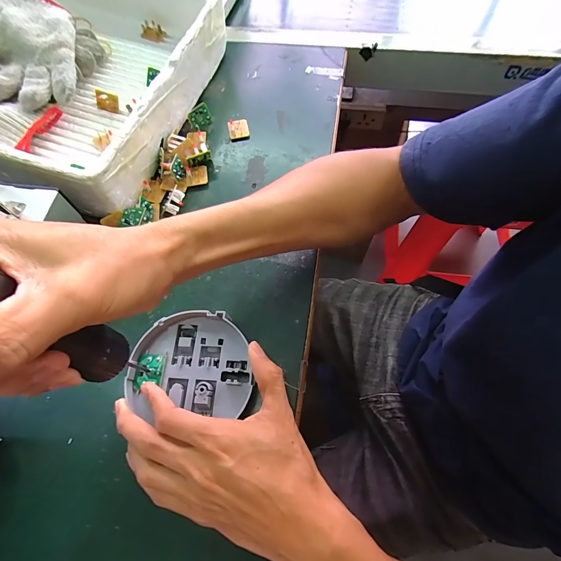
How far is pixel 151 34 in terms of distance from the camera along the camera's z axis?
44.7cm

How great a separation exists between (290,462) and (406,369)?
0.980ft

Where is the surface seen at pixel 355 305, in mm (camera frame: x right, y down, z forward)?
(125, 42, 528)

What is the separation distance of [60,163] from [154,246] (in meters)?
0.285

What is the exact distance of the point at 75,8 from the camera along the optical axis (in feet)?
1.432

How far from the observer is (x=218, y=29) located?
41.6 centimetres

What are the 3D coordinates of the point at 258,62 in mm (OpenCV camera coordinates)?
(-32, -313, 454)

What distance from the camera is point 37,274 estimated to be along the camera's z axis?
0.129 metres

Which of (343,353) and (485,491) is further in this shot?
(343,353)

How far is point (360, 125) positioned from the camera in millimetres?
772

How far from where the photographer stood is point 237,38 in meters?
0.502

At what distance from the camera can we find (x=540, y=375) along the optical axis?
0.792 ft

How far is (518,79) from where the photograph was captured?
0.469m

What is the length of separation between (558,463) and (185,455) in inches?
10.79

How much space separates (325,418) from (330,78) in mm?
518

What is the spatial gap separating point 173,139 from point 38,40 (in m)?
0.187

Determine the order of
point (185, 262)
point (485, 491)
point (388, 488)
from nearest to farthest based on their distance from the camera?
1. point (185, 262)
2. point (485, 491)
3. point (388, 488)

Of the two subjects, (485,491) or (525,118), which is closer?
(525,118)

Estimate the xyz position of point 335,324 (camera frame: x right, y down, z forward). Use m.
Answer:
(0.092, 0.075, 0.532)

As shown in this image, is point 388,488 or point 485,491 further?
point 388,488

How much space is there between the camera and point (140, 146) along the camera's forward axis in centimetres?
33.1

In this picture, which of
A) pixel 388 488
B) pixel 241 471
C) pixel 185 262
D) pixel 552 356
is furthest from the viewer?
pixel 388 488

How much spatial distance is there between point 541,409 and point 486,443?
0.081 metres
